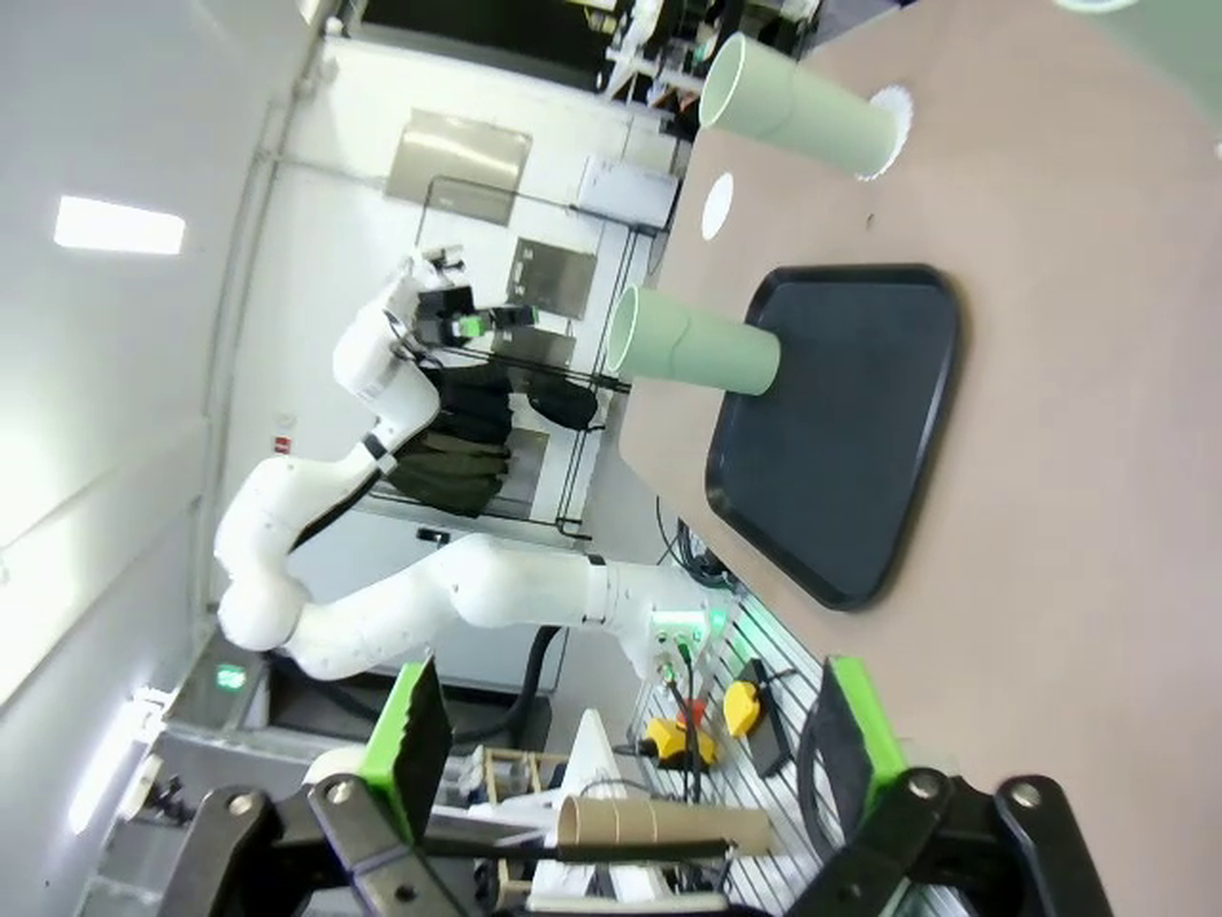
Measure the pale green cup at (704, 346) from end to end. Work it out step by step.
Actual span ≈ 16.9 cm
Opposite edges: (612, 326), (778, 363)
Span in the image = √((778 - 612)² + (363 - 326)²) = 170 px
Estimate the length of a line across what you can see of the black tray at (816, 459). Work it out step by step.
Actual span ≈ 26.5 cm
Opposite edges: (787, 574), (871, 266)
Span in the image = √((871 - 787)² + (574 - 266)²) = 319 px
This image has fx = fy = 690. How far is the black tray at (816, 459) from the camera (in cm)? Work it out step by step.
Depth = focal length × actual span / span in the image = 690 × 26.5 / 319 = 57.3 cm
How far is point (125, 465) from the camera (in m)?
2.73
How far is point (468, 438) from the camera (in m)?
4.06
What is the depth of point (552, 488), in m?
4.53
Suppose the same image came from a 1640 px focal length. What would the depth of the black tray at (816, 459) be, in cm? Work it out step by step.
Depth = focal length × actual span / span in the image = 1640 × 26.5 / 319 = 136.2 cm
